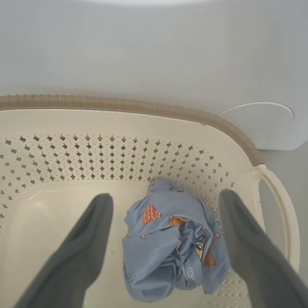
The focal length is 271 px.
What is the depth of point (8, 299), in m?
0.256
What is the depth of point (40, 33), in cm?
17.6
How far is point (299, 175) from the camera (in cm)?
38.8
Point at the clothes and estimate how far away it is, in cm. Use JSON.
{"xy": [174, 245], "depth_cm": 21.8}
